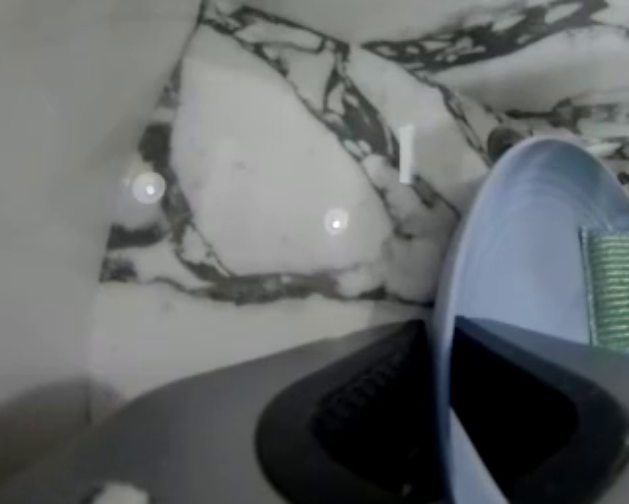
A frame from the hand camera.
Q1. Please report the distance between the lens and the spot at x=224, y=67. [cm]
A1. around 11cm

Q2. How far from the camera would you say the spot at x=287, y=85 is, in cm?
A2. around 12cm

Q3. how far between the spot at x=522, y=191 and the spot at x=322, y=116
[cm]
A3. around 11cm

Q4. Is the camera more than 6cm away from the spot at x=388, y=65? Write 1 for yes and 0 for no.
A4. 1

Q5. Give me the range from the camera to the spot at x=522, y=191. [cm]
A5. around 13cm

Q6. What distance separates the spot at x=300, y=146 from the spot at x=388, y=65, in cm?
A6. around 8cm

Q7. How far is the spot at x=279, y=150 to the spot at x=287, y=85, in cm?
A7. around 3cm

